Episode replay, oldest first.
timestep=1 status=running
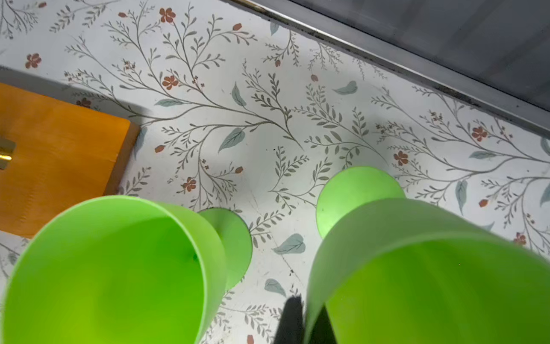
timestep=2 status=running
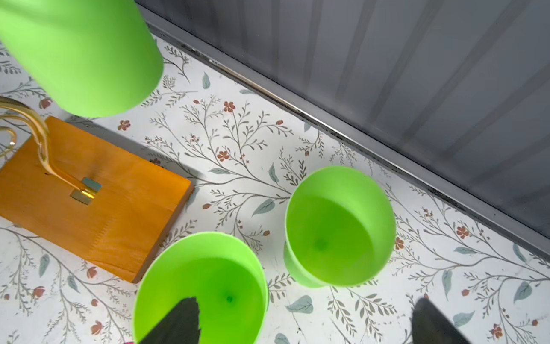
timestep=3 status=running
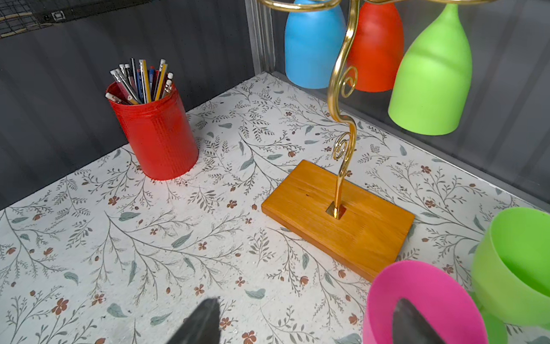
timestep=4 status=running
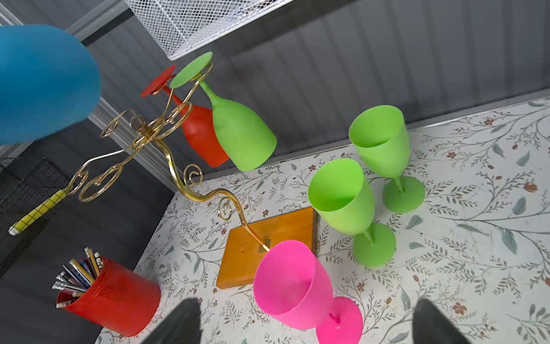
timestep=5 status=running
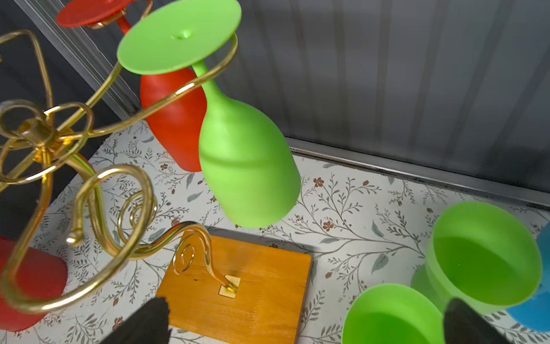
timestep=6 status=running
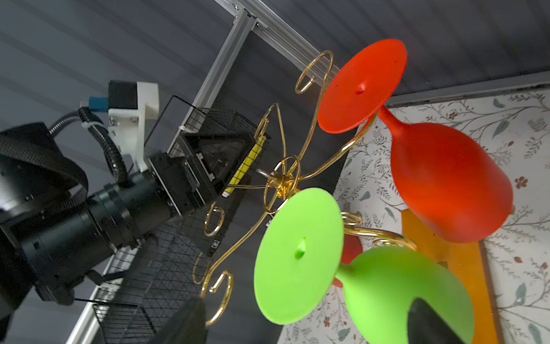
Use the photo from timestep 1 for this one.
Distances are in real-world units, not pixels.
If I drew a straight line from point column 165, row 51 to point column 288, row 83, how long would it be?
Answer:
13.9 centimetres
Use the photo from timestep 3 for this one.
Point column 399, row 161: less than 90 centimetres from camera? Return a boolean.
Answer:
True
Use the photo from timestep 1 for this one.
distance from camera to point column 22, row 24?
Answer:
33.7 centimetres
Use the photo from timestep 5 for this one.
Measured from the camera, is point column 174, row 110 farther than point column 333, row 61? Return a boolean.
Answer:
False
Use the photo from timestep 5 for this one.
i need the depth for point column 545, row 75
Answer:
27.7 centimetres
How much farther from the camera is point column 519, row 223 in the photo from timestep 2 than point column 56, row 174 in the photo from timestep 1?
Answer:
9.3 centimetres
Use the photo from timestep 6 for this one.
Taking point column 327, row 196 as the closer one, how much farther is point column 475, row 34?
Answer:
24.5 centimetres
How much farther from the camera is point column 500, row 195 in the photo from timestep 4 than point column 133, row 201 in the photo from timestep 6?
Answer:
12.6 centimetres
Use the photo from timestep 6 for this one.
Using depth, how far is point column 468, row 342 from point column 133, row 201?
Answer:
28.1 centimetres
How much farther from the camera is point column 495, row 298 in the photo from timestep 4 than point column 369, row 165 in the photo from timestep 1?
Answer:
5.2 centimetres
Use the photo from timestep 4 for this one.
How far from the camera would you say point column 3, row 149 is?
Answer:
67.1 centimetres
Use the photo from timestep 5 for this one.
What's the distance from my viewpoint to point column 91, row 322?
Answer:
47.5 centimetres
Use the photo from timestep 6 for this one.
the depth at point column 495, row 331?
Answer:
33.1 centimetres
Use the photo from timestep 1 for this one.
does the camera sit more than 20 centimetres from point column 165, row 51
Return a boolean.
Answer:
True
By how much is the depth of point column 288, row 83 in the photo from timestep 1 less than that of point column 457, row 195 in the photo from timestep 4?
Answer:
13.5 centimetres
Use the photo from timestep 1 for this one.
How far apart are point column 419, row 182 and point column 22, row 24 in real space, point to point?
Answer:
45.9 centimetres
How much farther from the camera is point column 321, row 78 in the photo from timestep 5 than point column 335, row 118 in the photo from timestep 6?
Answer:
22.4 centimetres
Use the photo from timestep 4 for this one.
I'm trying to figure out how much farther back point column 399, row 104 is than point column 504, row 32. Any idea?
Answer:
16.1 centimetres
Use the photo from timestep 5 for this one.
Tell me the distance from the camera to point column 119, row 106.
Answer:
73.8 centimetres
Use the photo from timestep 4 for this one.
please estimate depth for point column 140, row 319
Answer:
66.3 centimetres
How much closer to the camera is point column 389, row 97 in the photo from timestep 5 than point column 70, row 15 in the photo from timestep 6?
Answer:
10.9 centimetres
